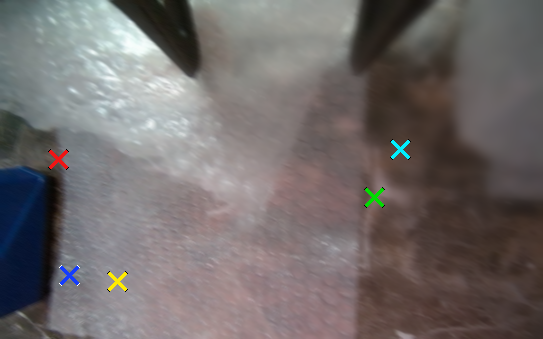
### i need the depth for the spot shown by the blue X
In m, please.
0.212 m

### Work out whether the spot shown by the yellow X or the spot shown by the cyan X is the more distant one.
the spot shown by the yellow X

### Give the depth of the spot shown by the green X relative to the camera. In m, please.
0.113 m

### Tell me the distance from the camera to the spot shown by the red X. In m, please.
0.211 m

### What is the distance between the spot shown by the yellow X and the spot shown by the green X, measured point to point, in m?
0.241 m

